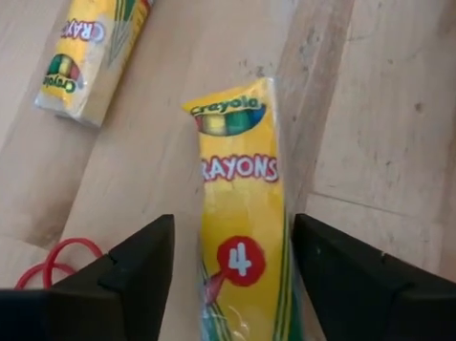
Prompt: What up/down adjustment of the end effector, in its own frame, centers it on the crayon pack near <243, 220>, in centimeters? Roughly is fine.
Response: 1 up

